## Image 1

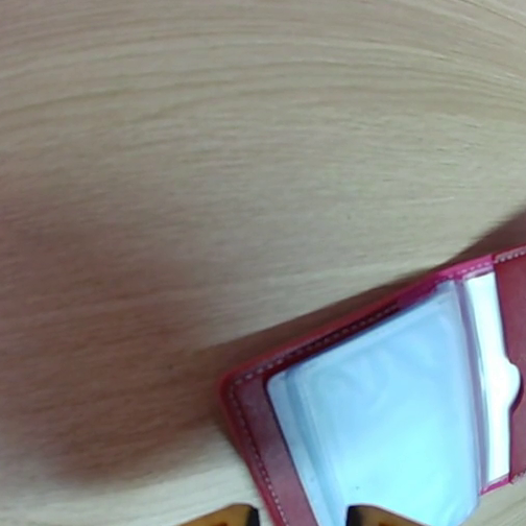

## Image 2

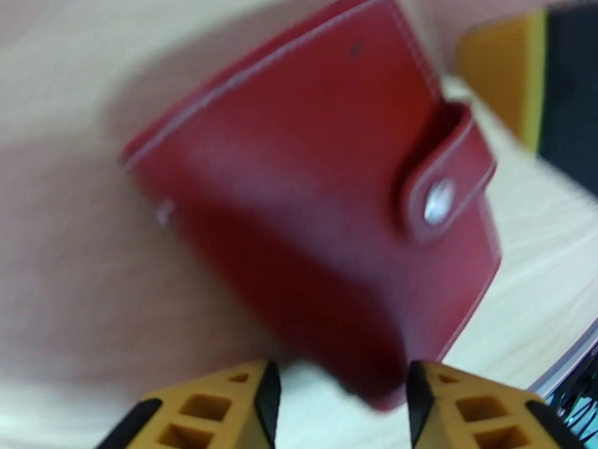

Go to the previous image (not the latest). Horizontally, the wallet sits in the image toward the right.
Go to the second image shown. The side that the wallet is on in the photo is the right.
